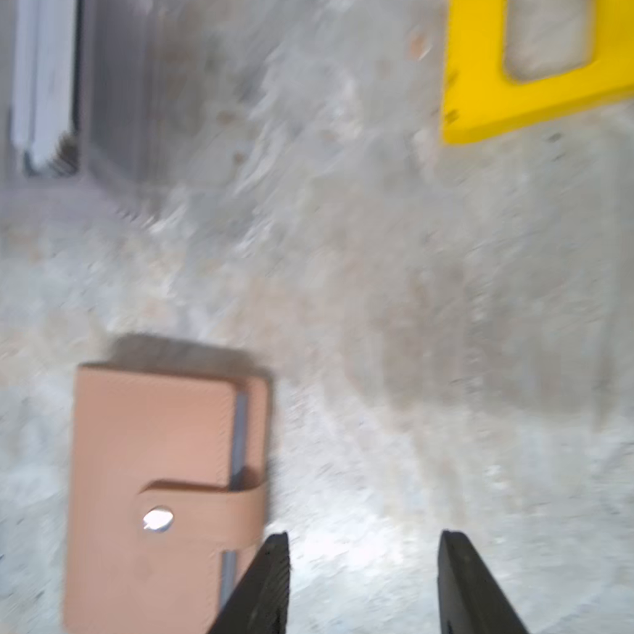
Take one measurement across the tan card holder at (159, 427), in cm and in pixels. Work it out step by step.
Real size ≈ 8.7 cm
Edge pixels: (69, 507), (265, 517)
Apparent size = √((265 − 69)² + (517 − 507)²) = 196 px
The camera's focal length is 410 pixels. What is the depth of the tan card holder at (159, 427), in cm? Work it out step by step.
Depth = focal length × real size / apparent size = 410 × 8.7 / 196 = 18.2 cm
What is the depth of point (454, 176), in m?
0.171
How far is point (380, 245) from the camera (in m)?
0.175
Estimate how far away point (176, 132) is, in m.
0.185
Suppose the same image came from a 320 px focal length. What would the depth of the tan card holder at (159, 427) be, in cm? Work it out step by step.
Depth = focal length × real size / apparent size = 320 × 8.7 / 196 = 14.2 cm
